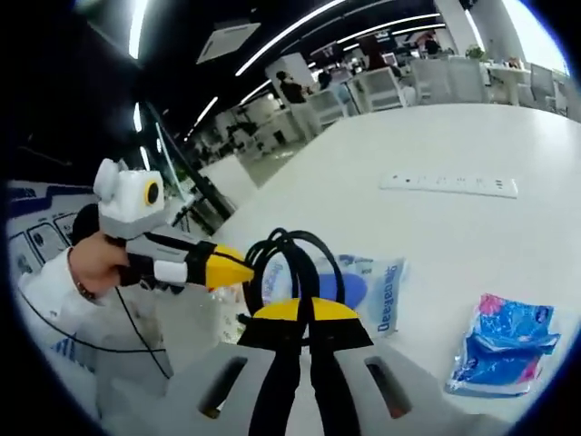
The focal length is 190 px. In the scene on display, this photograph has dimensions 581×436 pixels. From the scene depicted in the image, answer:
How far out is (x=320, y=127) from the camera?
2.734m

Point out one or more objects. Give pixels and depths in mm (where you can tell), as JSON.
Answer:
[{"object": "white power strip", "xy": [448, 183], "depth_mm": 276}, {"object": "blue-and-pink packet", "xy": [504, 350]}, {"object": "white-and-blue printed packet", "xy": [367, 287], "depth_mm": 220}]

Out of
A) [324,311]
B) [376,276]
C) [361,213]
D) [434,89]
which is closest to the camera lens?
[324,311]

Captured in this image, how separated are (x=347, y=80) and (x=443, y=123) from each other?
9.712ft

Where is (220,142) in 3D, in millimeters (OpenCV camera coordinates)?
(-2217, -1966, 4743)

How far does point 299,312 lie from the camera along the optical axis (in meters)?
0.091

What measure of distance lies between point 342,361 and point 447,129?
628 millimetres

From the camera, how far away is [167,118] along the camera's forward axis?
12.195 ft

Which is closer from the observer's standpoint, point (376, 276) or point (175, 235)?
point (175, 235)

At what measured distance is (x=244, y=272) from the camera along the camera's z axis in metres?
0.172

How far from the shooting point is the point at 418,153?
15.51 inches

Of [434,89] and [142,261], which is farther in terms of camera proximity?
[434,89]

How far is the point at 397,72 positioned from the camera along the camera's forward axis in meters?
1.743

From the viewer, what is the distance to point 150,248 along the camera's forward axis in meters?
0.139

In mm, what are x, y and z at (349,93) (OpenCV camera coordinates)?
(833, -2043, 2737)

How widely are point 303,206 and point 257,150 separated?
4.648m

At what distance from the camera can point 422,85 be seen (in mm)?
1797

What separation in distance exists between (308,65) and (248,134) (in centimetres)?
257.7
